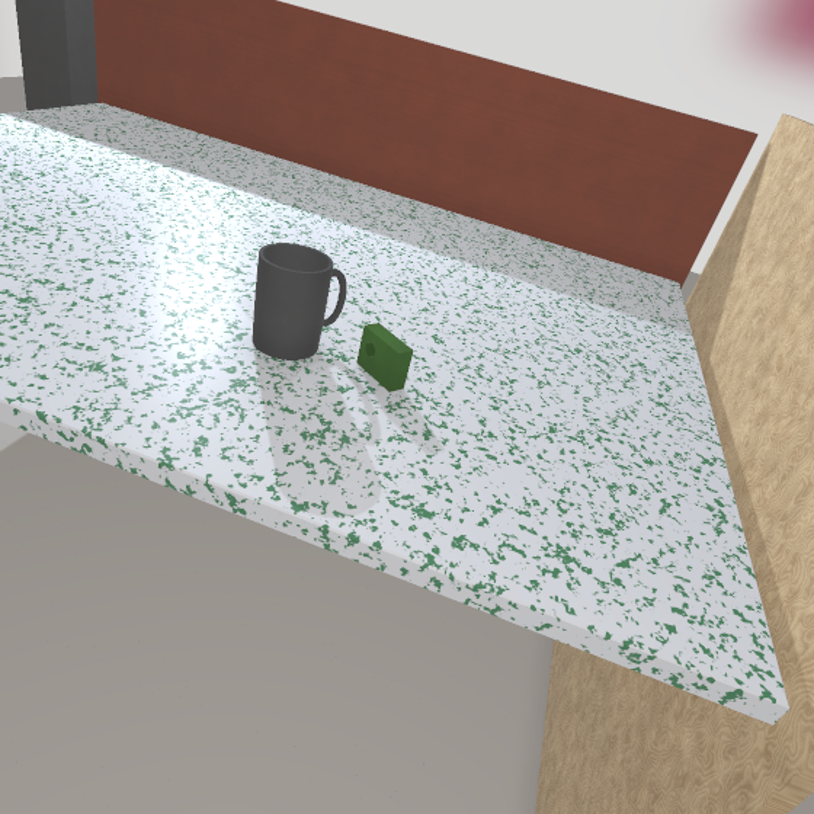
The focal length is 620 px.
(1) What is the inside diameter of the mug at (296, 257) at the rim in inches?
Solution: 3.2
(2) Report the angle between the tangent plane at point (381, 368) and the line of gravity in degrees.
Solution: 0
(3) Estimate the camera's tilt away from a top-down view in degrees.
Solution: 57
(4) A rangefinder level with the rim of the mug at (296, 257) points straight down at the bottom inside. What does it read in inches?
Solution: 4.6
